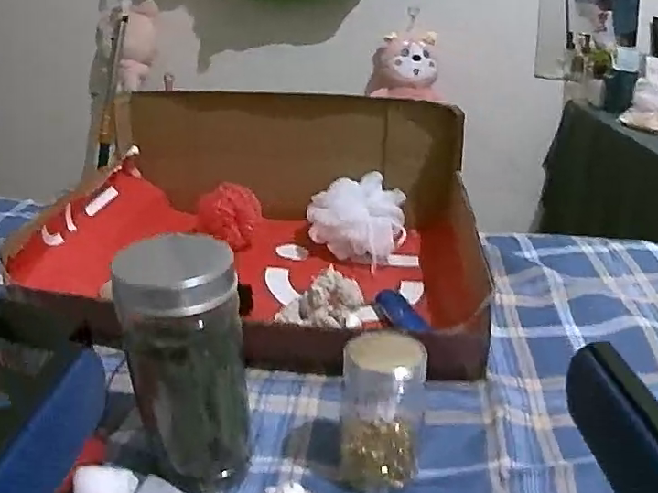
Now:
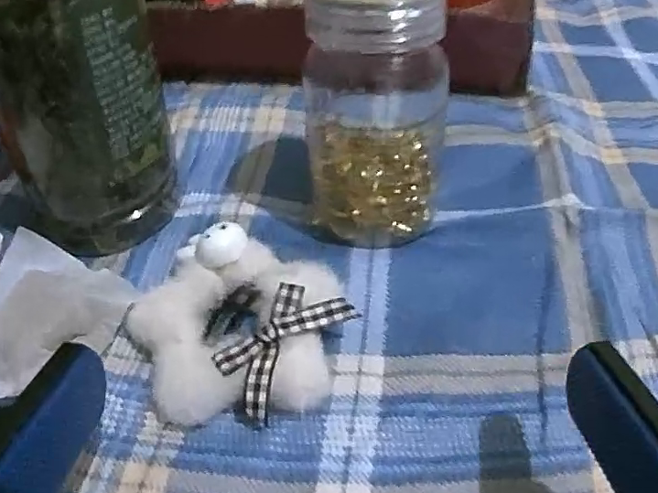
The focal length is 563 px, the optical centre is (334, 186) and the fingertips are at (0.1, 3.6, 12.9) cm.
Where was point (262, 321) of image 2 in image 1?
out of view
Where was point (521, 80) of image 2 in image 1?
[481, 370]
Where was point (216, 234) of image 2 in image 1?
[288, 491]
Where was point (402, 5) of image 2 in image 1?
[402, 370]
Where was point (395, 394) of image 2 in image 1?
out of view
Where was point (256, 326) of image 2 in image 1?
out of view
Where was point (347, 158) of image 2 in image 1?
[363, 444]
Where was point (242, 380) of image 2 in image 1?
out of view
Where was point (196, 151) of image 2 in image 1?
[258, 426]
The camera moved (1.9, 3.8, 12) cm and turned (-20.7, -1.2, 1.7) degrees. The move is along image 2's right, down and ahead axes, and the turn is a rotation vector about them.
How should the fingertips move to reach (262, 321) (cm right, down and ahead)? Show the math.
Match in image 1: out of view, so can't triangulate
Depth by eye ≈ 14.3 cm
Right of the camera = (x − centre x) × depth / focal length = (262 − 334) × 14.3 / 563 = -1.8 cm
Down from the camera = (y − centre y) × depth / focal length = (321 − 186) × 14.3 / 563 = 3.4 cm
Offset = (right, down, depth) − fingertips = (-1.8, 3.4, 14.3) − (0.1, 3.6, 12.9) = (-1.9, -0.2, 1.4) cm
Between the fingers? maybe
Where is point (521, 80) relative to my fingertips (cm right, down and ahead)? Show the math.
Match in image 1: (481, 370)
Lens distortion: too large to triangulate
Depth by eye ≈ 25.3 cm
Right of the camera ≈ 8.9 cm
Down from the camera ≈ -5.0 cm
Offset = (right, down, depth) − fingertips = (8.9, -5.0, 25.3) − (0.1, 3.6, 12.9) = (8.8, -8.6, 12.4) cm
Between the fingers? no
